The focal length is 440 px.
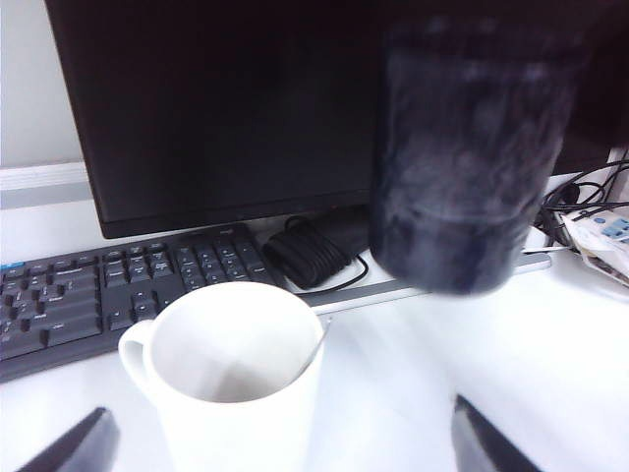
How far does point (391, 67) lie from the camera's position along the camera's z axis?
6.39 inches

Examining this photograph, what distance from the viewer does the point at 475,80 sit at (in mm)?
140

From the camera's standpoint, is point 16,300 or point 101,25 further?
point 16,300

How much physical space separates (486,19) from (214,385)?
1.141ft

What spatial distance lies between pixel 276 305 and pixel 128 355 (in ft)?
0.306

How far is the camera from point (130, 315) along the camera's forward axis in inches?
14.37

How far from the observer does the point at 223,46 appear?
308mm

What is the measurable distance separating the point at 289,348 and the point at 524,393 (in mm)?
211

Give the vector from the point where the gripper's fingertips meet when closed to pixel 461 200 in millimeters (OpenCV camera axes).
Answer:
(61, -52, 70)

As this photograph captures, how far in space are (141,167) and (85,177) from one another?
11.7 centimetres

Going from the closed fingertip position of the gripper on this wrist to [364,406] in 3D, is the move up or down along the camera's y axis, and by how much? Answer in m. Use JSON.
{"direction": "down", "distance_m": 0.087}

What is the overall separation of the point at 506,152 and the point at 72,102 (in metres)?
0.276

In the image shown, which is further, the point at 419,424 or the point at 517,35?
the point at 419,424

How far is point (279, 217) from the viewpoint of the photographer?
19.62 inches

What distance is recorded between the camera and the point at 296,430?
213 millimetres

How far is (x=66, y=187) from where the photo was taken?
0.414 meters

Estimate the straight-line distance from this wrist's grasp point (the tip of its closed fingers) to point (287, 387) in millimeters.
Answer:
97

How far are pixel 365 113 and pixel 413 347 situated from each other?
204mm

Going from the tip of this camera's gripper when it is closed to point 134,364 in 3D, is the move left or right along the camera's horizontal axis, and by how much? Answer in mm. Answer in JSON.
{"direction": "left", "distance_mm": 102}

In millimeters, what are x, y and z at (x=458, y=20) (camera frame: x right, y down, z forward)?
(108, -173, 358)

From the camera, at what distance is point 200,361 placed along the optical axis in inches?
9.98

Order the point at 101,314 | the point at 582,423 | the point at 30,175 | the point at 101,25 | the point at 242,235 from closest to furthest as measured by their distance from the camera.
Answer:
1. the point at 101,25
2. the point at 582,423
3. the point at 101,314
4. the point at 30,175
5. the point at 242,235

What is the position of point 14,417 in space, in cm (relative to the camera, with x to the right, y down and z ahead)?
(-21.2, 12.4, 30.7)

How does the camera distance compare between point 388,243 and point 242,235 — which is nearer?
point 388,243

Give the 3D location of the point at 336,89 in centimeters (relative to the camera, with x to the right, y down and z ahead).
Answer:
(1.1, -11.7, 35.4)

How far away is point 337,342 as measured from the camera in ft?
1.260

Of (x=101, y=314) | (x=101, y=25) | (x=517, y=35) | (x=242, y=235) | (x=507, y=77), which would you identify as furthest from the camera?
(x=242, y=235)
